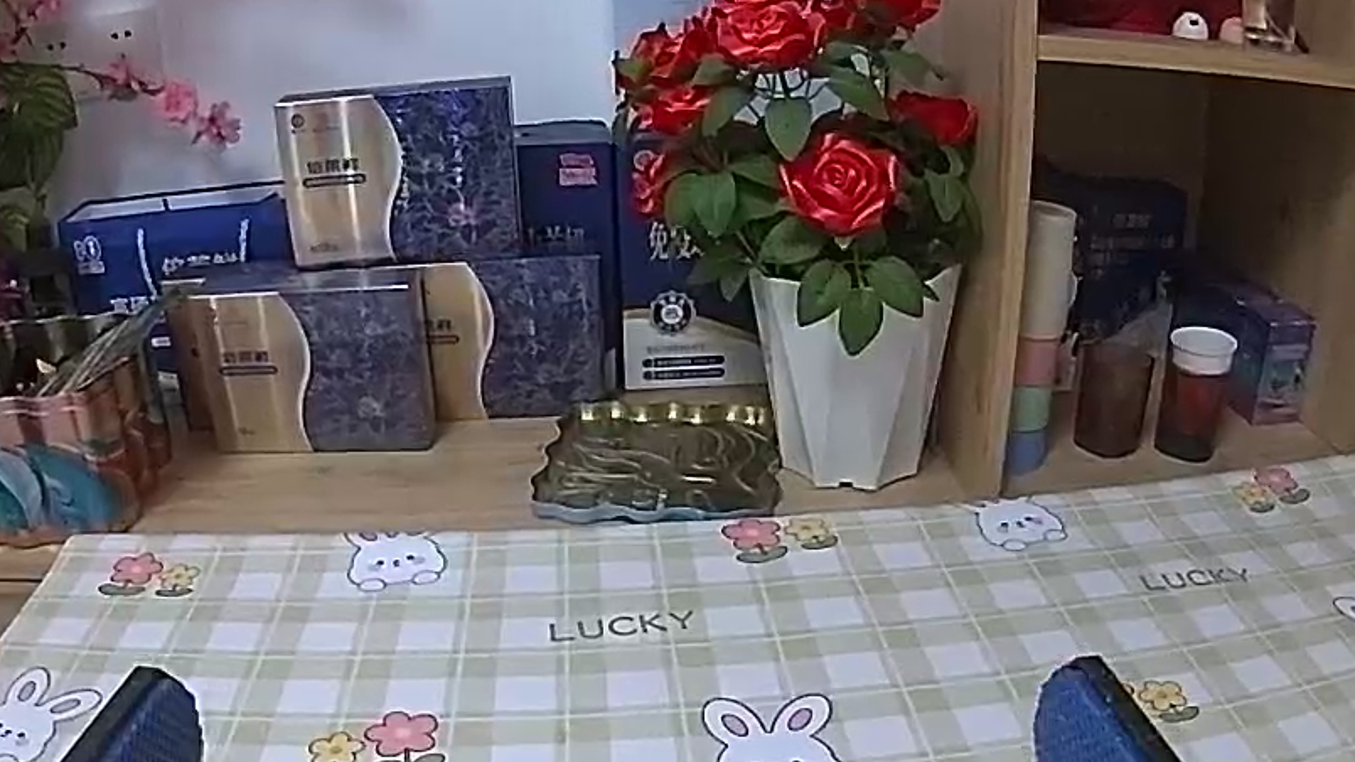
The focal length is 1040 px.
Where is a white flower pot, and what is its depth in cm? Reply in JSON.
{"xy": [846, 412], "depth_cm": 82.0}
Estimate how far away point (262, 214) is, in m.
0.995
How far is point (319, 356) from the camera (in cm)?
92.9
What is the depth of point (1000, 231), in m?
0.749
